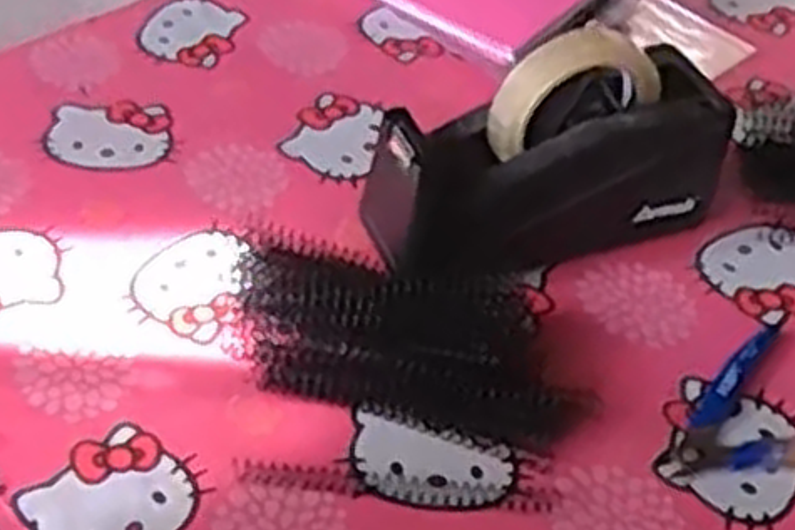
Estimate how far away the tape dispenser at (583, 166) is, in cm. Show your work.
Endpoints: (360, 213), (734, 124)
Real size ~ 21.7 cm
Size in the image = sqrt((734 - 360)**2 + (213 - 124)**2) = 384 px
Focal length ~ 1210 px
Distance from the camera = focal length * real size / size in the image = 1210 * 21.7 / 384 = 68.4 cm
